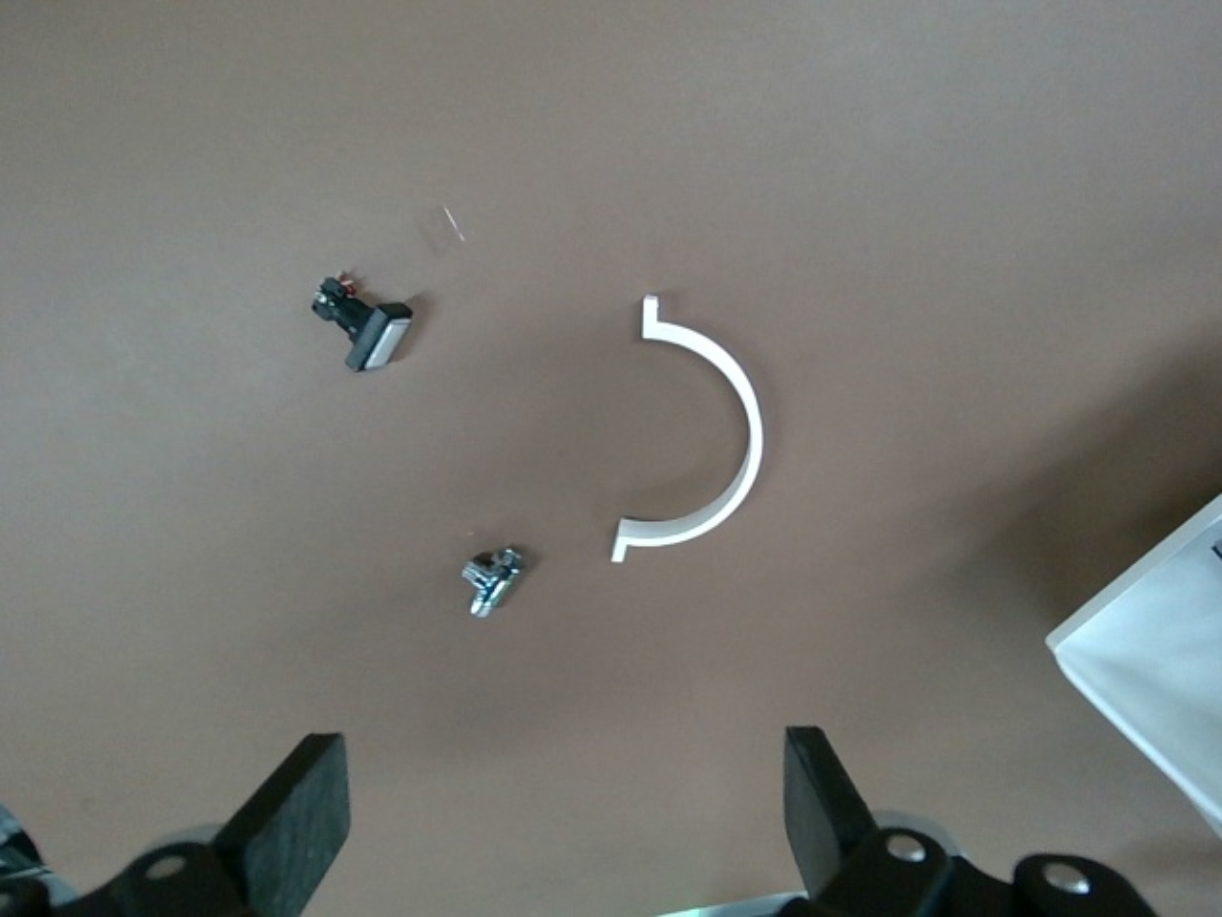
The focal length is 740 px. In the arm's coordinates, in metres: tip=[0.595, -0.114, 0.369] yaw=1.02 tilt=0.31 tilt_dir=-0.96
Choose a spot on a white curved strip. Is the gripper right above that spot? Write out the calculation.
White curved strip: at (638, 533)
Where the gripper would land: (667, 361)
Offset right in the picture ≈ -0.020 m
Offset up in the picture ≈ -0.127 m
Picture right, in the arm's axes = (cos(yaw), sin(yaw)) = (cos(1.02), sin(1.02)) = (0.523, 0.852)
Picture up, in the arm's axes = (-sin(yaw), cos(yaw)) = (-0.852, 0.523)
Move = offset right · picture right + offset up · picture up = -0.020 · (0.523, 0.852) + (-0.127) · (-0.852, 0.523) = (0.098, -0.083) m
Target = tip + move = (0.595, -0.114) + (0.098, -0.083) = (0.693, -0.197) m
Length of the move = √(0.098² + (-0.083)²) = 0.128 m
Lined up (within 0.02 m)? 0.128 ≥ 0.02, so no
